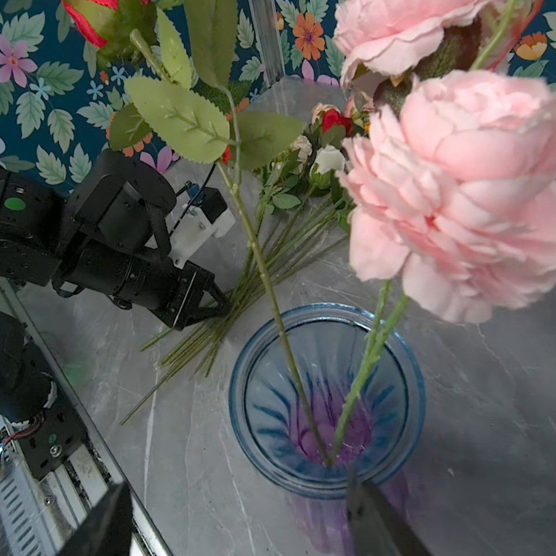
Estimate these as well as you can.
To face the red rose at (104, 0) head-on, the hand should translate 76 mm to the left and 123 mm up.
In this image, the depth of the red rose at (104, 0) is roughly 226 mm.
